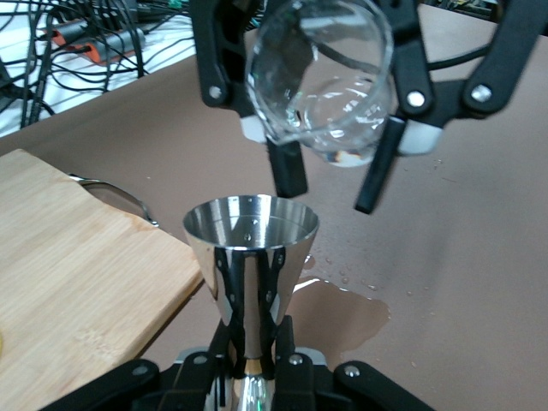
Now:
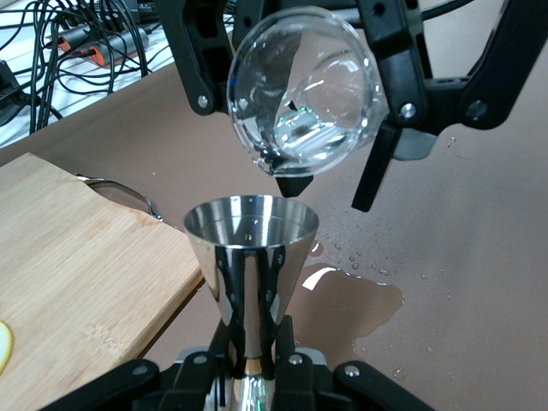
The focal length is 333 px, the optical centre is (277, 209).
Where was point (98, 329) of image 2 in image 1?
[92, 334]
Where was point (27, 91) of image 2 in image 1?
[19, 84]
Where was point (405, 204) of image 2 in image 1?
[393, 221]
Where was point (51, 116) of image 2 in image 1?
[43, 111]
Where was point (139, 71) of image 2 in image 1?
[135, 71]
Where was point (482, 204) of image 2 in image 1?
[465, 225]
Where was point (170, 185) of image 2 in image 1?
[165, 190]
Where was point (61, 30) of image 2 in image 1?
[55, 23]
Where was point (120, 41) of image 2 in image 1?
[117, 39]
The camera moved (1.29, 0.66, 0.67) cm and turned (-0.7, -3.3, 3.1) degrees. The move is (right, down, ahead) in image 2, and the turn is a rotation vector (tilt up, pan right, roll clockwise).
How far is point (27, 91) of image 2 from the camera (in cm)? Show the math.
Match in image 1: (19, 84)
Lens distortion: small
Corrected for the turn = (19, 84) rotated by (0.7, 3.3, -3.1) degrees = (41, 98)
Disparity in x = 41 − 27 = 14 px
Pixels from centre = 41 − 277 = -236 px
Depth = (focal length × move right − pixels from centre × move ahead) / disparity = (333 × 1.29 − (-236) × 0.67) / 14 = (429.57 − (-158.12)) / 14 = 587.69 / 14 = 42.0 cm
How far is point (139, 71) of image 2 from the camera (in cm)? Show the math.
Match in image 1: (135, 71)
Lens distortion: small
Corrected for the turn = (135, 71) rotated by (0.7, 3.3, -3.1) degrees = (149, 77)
Disparity in x = 149 − 139 = 10 px
Pixels from centre = 149 − 277 = -128 px
Depth = (focal length × move right − pixels from centre × move ahead) / disparity = (333 × 1.29 − (-128) × 0.67) / 10 = (429.57 − (-85.76)) / 10 = 515.33 / 10 = 51.5 cm
